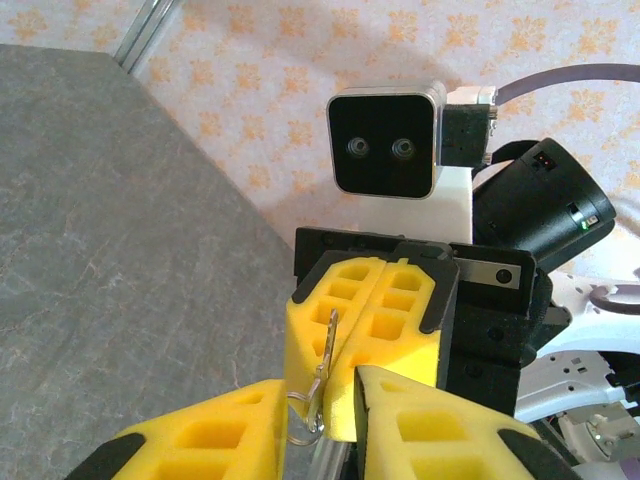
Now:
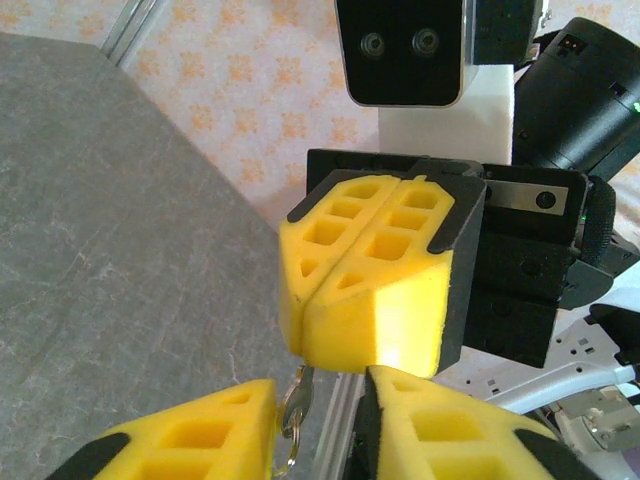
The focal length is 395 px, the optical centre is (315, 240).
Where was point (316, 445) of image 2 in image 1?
[313, 451]
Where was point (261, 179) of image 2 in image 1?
[268, 185]
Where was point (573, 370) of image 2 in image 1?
[565, 388]
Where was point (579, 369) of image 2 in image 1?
[571, 388]
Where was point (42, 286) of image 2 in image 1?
[55, 296]
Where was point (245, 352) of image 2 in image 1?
[247, 358]
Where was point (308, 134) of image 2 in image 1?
[314, 142]
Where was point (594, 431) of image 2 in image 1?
[597, 438]
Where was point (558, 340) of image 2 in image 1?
[552, 358]
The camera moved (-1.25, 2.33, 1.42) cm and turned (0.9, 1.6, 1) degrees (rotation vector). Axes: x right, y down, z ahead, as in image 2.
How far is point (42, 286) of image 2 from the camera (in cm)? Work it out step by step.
Same point in image 1: (55, 296)
Lens distortion: small
Without the rotation = (55, 296) rotated by (-0.9, -1.6, -1) degrees = (39, 308)
Shift in y = 308 − 286 = 22 px
Pixels from centre = 308 − 240 = 68 px
Depth = (focal length × move down − pixels from centre × move ahead) / shift = (395 × 2.33 − 68 × 1.42) / 22 = (920.35 − 96.56) / 22 = 823.79 / 22 = 37.4 cm
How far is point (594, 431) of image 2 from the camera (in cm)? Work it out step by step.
Same point in image 1: (597, 438)
Lens distortion: small
Without the rotation = (597, 438) rotated by (-0.9, -1.6, -1) degrees = (586, 437)
Shift in x = 586 − 594 = -8 px, too small to triangulate
Depth by eye ≈ 118.7 cm
